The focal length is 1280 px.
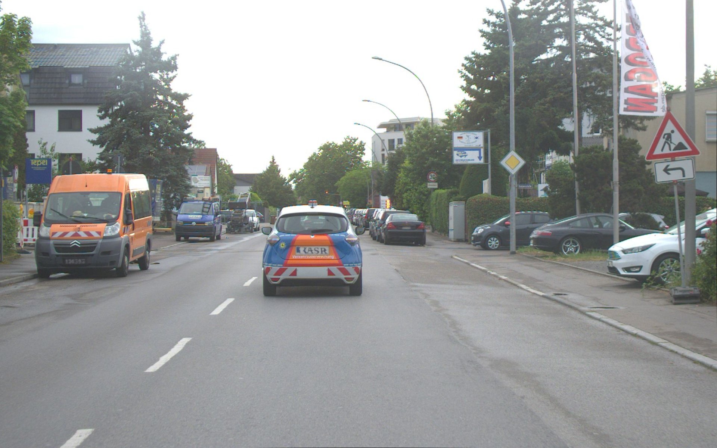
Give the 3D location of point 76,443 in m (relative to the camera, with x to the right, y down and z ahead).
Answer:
(-1.81, 1.44, 8.29)

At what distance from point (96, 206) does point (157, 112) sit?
137ft

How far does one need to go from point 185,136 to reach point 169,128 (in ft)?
3.33

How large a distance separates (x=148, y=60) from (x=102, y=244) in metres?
45.6

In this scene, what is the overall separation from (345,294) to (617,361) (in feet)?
29.9

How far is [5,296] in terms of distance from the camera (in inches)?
906

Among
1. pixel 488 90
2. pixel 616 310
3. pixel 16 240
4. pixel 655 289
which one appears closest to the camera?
pixel 616 310

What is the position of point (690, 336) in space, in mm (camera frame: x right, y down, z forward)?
(3925, 1363, 15010)

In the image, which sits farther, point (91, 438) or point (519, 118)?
point (519, 118)

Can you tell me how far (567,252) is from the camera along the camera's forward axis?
36.0 metres

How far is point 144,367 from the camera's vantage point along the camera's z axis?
484 inches

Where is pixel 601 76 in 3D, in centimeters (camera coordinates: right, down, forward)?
(993, -577, 5189)

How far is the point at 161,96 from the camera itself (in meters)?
73.3

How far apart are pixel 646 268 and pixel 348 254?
5415 mm

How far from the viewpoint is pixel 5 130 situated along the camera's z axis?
32802 mm

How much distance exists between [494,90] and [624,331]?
44692 mm

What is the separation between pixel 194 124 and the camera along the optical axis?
244 feet

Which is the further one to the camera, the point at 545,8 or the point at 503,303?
the point at 545,8

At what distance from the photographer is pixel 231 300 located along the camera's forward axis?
20557 millimetres

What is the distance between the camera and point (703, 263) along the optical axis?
796 inches

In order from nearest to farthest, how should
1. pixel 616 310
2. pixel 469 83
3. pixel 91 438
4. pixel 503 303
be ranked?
pixel 91 438 → pixel 616 310 → pixel 503 303 → pixel 469 83

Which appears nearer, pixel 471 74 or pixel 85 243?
pixel 85 243

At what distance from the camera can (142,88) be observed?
73.0 metres
